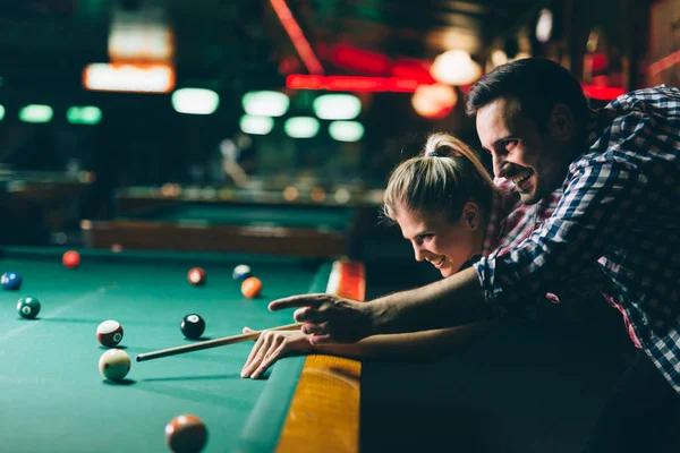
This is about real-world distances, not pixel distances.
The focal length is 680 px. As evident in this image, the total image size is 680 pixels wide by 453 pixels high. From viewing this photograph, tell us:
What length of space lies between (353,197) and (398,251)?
4.05 feet

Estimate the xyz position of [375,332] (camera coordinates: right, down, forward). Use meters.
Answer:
(0.08, 0.24, 1.51)

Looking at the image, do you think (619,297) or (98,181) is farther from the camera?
(98,181)

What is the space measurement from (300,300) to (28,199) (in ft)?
24.3

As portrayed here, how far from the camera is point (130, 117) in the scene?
13453 mm

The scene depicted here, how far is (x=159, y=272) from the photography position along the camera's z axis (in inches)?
131

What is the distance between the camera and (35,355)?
1.72 meters

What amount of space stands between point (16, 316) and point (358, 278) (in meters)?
1.35

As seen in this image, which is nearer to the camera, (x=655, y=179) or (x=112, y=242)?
(x=655, y=179)

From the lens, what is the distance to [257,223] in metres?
6.02

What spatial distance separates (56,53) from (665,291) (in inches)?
435

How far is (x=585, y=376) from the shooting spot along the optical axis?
3574 mm

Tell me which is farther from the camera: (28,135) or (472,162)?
(28,135)

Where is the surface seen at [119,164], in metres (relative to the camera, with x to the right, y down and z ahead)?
(-3.62, -1.01, 11.13)

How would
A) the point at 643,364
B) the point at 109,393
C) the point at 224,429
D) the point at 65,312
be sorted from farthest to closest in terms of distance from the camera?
the point at 65,312
the point at 643,364
the point at 109,393
the point at 224,429

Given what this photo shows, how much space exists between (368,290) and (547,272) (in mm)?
5578

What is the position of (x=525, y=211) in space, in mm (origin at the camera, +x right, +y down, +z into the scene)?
(711, -59, 2602)

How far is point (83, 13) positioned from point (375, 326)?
7.40 metres

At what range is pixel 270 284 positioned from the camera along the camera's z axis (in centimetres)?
298

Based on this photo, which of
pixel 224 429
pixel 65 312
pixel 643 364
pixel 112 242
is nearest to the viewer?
pixel 224 429

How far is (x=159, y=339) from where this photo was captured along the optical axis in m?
1.96

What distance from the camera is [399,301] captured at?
1.50m

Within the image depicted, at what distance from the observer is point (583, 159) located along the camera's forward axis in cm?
143
